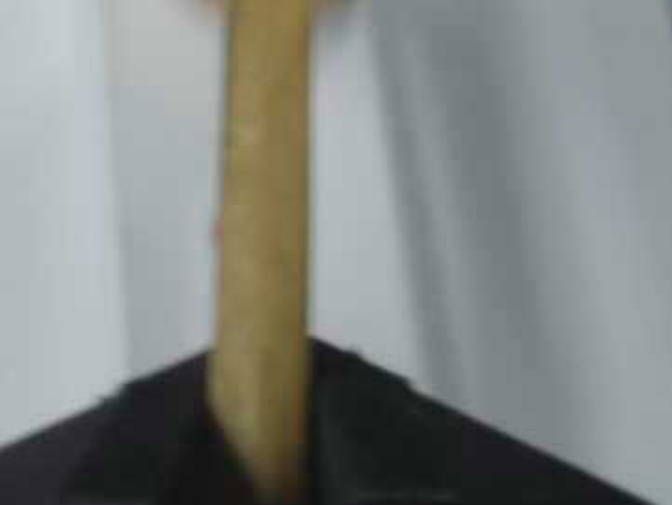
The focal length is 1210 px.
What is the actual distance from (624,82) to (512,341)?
0.076 meters

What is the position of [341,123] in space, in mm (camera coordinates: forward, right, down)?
(251, 1, -26)

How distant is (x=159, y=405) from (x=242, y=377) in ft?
0.045

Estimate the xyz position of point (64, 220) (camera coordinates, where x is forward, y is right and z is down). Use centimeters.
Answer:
(24.9, -5.6, -0.7)

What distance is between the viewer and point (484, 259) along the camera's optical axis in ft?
0.889

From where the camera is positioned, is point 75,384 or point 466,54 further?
point 466,54

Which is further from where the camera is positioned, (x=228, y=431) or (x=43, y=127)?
(x=43, y=127)

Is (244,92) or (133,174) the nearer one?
(244,92)

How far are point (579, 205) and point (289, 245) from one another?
0.546 ft

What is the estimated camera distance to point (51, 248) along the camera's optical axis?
24.8 centimetres

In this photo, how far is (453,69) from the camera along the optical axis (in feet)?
0.945

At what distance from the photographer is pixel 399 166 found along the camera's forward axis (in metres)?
0.272

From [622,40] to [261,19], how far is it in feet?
0.618

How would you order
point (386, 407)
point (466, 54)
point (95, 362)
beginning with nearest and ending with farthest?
point (386, 407), point (95, 362), point (466, 54)

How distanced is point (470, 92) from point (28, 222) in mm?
107

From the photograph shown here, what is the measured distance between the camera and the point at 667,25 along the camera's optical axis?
0.308 meters

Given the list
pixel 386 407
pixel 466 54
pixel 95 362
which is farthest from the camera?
pixel 466 54

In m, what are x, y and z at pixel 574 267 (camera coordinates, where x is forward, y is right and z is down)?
(0.276, 0.054, 0.003)

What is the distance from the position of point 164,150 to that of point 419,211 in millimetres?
62

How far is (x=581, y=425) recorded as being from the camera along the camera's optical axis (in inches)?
10.28

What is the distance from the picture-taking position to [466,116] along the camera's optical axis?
0.932ft

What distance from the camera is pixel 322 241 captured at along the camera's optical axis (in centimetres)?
24.0

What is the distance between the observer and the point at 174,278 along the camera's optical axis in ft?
0.757
